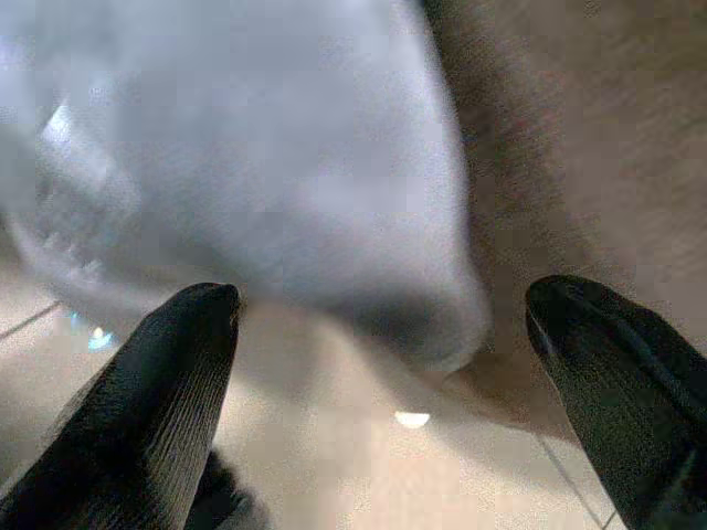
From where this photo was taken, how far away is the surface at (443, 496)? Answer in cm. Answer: 46.9 centimeters.
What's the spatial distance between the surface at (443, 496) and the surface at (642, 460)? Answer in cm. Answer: 45.7 centimeters.
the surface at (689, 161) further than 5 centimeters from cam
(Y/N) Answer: Y.
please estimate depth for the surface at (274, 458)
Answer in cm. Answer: 41.1 centimeters.
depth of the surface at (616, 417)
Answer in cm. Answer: 7.4 centimeters.
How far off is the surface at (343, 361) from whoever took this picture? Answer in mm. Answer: 455 millimeters.
